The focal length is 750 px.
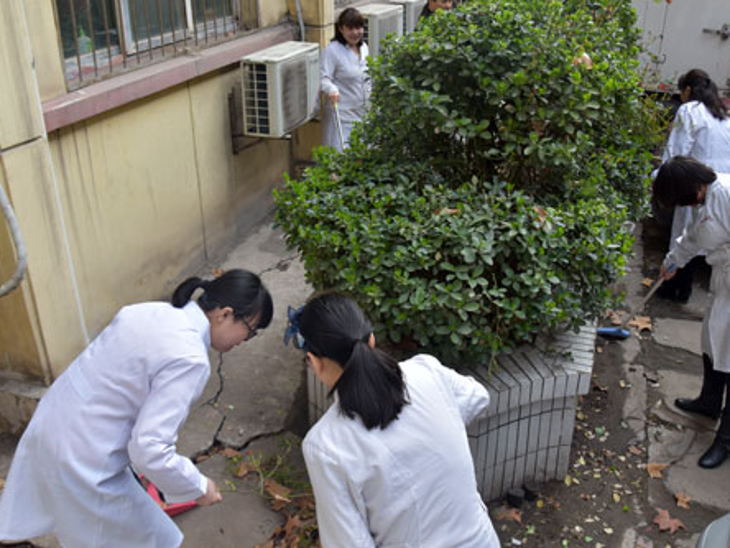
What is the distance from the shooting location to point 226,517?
12.4 ft

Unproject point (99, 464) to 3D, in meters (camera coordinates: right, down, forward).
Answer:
(-0.92, 0.67, 2.69)

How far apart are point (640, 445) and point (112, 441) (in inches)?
123

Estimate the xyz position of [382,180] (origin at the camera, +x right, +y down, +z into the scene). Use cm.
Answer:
(10, -51, 412)

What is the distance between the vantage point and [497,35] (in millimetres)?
4179

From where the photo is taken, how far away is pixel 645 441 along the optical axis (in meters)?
4.47

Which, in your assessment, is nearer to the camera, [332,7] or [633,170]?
[633,170]

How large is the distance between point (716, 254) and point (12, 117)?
3.61 m

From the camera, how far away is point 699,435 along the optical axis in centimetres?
451

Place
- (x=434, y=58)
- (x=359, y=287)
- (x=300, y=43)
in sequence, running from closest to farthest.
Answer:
(x=359, y=287) → (x=434, y=58) → (x=300, y=43)

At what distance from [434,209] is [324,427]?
6.05 feet

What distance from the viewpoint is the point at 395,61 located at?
434 cm

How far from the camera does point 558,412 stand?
3820 millimetres

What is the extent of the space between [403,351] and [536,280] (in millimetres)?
740

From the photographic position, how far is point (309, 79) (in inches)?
263

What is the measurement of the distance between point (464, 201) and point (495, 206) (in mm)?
188

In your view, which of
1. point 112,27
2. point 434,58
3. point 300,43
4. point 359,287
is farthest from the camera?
point 300,43

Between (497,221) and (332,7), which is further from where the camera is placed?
(332,7)

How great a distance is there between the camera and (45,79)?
4236 mm

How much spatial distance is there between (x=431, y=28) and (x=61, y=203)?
93.2 inches

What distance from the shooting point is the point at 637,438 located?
4.49m

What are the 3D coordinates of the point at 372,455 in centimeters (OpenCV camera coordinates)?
(2, 49, 205)

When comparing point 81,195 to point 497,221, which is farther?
point 81,195
